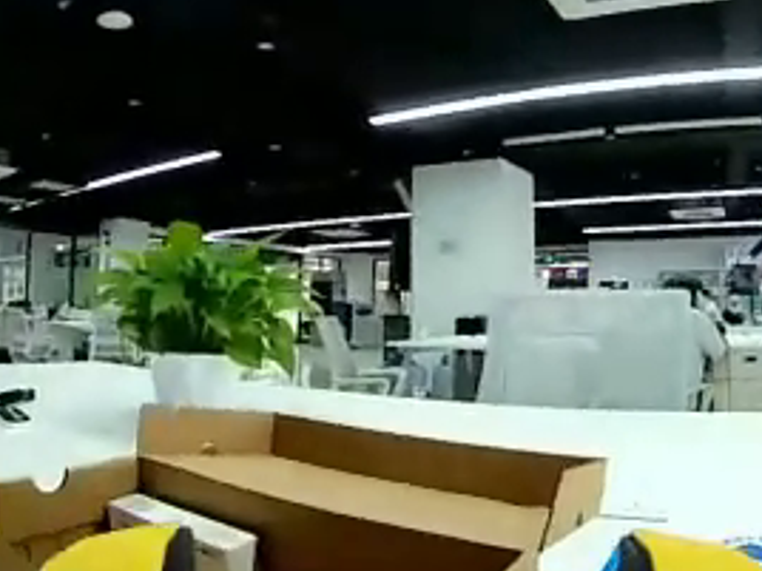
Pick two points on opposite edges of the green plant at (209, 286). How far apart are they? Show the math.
Actual size ≈ 17.9 cm
Edge pixels: (185, 353), (224, 246)
Size in pixels = √((224 − 185)² + (353 − 246)²) = 114 px
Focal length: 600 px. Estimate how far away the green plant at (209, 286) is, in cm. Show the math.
Distance from the camera = focal length × actual size ÷ size in pixels = 600 × 17.9 ÷ 114 = 94.2 cm
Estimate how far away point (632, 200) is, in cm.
528.6
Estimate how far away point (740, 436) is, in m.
0.788
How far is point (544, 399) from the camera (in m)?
1.243
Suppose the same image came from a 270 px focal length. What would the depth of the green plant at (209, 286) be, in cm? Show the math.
Distance from the camera = focal length × actual size ÷ size in pixels = 270 × 17.9 ÷ 114 = 42.4 cm
